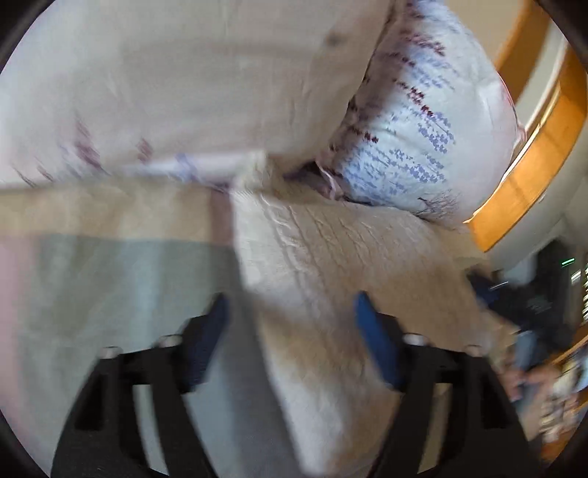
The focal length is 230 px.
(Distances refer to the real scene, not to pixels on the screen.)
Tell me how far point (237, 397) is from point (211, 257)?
4.21 inches

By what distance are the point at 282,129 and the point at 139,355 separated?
8.16 inches

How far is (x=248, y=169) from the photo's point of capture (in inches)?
8.23

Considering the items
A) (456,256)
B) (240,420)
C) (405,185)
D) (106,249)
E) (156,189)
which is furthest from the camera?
(456,256)

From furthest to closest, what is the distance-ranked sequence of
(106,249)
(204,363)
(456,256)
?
(456,256), (106,249), (204,363)

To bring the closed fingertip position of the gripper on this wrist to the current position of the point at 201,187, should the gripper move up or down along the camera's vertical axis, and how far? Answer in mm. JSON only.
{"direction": "up", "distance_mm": 95}

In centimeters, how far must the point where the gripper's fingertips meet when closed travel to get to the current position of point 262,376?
5.4

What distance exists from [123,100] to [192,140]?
7.7 centimetres

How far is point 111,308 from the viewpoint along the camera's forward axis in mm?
116

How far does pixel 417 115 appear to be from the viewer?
0.206 meters

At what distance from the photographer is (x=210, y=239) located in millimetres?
182

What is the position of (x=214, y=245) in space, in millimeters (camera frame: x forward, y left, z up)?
(181, 62, 3)

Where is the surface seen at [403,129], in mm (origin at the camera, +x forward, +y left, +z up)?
(225, -139, 146)

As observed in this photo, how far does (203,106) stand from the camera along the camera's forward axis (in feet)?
0.478

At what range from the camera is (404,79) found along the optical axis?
18.0 cm

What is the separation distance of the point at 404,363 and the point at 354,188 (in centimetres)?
27.0

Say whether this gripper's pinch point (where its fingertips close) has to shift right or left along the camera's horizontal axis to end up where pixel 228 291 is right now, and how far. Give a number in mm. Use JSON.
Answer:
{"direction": "left", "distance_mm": 45}

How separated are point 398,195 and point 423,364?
1.000 feet

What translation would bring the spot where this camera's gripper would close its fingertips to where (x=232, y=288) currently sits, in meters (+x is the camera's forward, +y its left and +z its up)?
(0.035, 0.043, 0.005)

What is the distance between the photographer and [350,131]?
247 mm

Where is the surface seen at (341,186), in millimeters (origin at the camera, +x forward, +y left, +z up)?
(297, -71, 84)

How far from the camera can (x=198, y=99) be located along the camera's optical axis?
0.138 meters

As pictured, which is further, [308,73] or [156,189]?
[156,189]

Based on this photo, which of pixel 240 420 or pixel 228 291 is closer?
pixel 240 420

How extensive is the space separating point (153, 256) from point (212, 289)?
5.3cm

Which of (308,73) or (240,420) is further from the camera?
(308,73)

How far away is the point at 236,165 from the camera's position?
0.678 ft
